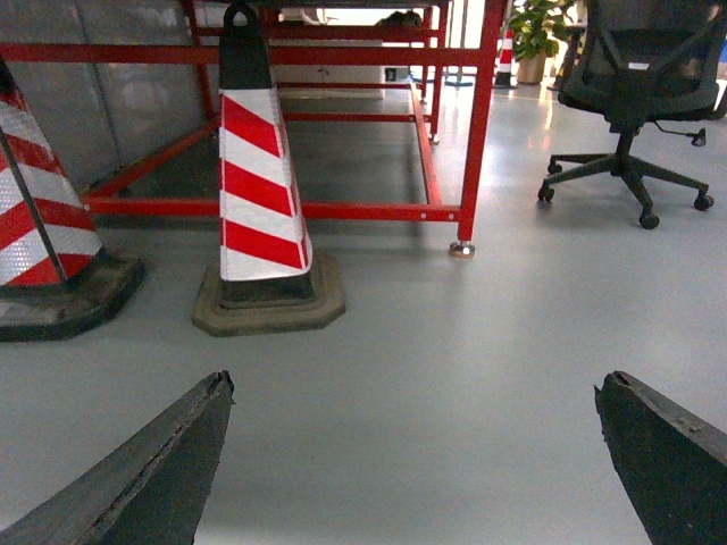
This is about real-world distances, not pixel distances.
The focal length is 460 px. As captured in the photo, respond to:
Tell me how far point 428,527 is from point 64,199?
104.8cm

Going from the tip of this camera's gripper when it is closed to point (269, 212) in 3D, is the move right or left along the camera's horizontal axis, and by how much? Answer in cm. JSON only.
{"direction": "left", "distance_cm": 23.4}

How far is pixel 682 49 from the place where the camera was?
1347 millimetres

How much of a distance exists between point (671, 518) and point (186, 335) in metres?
1.072

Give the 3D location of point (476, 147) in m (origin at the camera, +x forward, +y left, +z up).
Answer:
(1.206, -0.280, 0.362)

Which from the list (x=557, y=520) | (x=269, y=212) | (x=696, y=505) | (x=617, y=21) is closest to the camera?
(x=696, y=505)

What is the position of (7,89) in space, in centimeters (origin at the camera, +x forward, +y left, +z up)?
(91.8, 74.0, 39.4)

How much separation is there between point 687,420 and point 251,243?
1.006m

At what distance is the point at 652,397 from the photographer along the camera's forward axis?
84mm

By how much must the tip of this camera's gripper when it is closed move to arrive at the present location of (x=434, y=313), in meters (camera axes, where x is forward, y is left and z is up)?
(1.018, -0.146, -0.055)

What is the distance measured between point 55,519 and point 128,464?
0.038ft

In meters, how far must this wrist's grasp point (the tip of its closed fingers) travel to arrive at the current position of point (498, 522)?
0.688

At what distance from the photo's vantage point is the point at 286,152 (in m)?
1.016

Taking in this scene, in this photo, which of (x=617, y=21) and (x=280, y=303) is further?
(x=617, y=21)

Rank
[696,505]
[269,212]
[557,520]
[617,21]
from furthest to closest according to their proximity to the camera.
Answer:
[617,21] → [269,212] → [557,520] → [696,505]

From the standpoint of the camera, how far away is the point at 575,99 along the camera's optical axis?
1.614 meters

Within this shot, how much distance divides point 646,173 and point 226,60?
160.2 centimetres

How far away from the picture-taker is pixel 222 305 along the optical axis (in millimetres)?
1079

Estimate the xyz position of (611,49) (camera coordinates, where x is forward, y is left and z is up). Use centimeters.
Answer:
(145.2, -77.6, 75.5)

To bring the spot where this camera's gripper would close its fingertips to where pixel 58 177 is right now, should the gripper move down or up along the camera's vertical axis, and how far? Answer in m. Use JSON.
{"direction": "up", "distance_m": 0.264}

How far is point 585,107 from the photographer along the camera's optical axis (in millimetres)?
1607

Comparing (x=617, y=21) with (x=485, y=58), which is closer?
(x=485, y=58)

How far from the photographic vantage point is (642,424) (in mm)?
81

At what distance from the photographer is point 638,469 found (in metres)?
0.084

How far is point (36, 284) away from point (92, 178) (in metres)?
0.766

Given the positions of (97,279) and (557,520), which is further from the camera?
(97,279)

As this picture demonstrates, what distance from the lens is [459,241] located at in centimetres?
137.7
